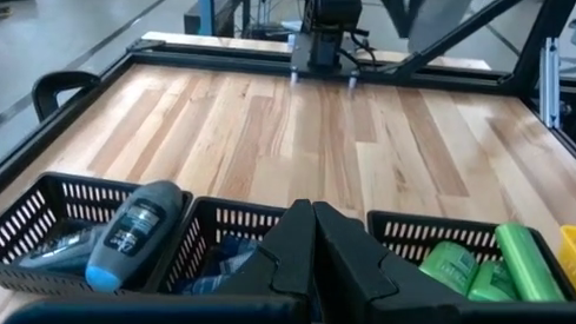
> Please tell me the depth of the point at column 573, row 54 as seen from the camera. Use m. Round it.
Around 3.02 m.
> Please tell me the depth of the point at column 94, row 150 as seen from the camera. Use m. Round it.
Around 0.50 m.
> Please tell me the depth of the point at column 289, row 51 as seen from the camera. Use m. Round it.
Around 0.81 m.
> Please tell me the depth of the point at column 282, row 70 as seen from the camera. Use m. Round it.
Around 0.74 m.
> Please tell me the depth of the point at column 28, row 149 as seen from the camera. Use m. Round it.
Around 0.47 m.
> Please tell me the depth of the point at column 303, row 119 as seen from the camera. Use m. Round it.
Around 0.61 m.
